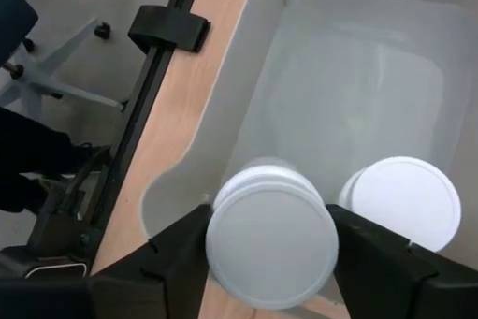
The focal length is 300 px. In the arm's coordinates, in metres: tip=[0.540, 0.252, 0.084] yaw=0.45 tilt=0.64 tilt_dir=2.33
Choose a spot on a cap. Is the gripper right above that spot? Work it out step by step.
Cap: pixel (259, 185)
Spot straight below the gripper: (265, 215)
Offset right in the picture ~ 0.003 m
Offset up in the picture ~ 0.005 m
Picture right, in the arm's axes = (cos(yaw), sin(yaw)) = (cos(0.45), sin(0.45)) = (0.900, 0.435)
Picture up, in the arm's axes = (-sin(yaw), cos(yaw)) = (-0.435, 0.900)
Move = offset right * picture right + offset up * picture up = 0.003 * (0.900, 0.435) + 0.005 * (-0.435, 0.900) = (0.001, 0.006) m
Goal = tip + move = (0.540, 0.252) + (0.001, 0.006) = (0.541, 0.258) m
Distance to move = sqrt(0.001**2 + 0.006**2) = 0.006 m
Lined up (within 0.02 m)? 0.006 < 0.02, so yes
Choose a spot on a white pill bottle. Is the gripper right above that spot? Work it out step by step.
White pill bottle: pixel (272, 239)
Spot straight below the gripper: (265, 215)
Offset right in the picture ~ 0.006 m
Offset up in the picture ~ -0.008 m
Picture right, in the arm's axes = (cos(yaw), sin(yaw)) = (cos(0.45), sin(0.45)) = (0.900, 0.435)
Picture up, in the arm's axes = (-sin(yaw), cos(yaw)) = (-0.435, 0.900)
Move = offset right * picture right + offset up * picture up = 0.006 * (0.900, 0.435) + (-0.008) * (-0.435, 0.900) = (0.009, -0.005) m
Goal = tip + move = (0.540, 0.252) + (0.009, -0.005) = (0.549, 0.247) m
Distance to move = sqrt(0.009**2 + (-0.005)**2) = 0.010 m
Lined up (within 0.02 m)? 0.010 < 0.02, so yes
